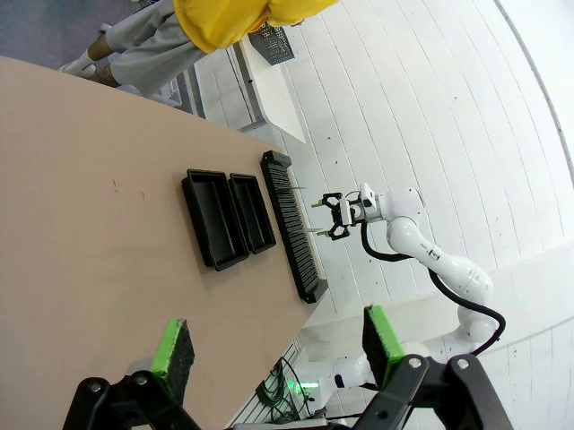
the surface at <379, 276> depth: 6.7 feet.
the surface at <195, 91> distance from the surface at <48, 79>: 7.8 feet.
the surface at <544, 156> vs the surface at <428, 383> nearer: The surface at <428, 383>.
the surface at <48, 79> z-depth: 1.1 feet.
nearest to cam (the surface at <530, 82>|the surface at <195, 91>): The surface at <530, 82>.
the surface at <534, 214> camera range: 5.4 feet.
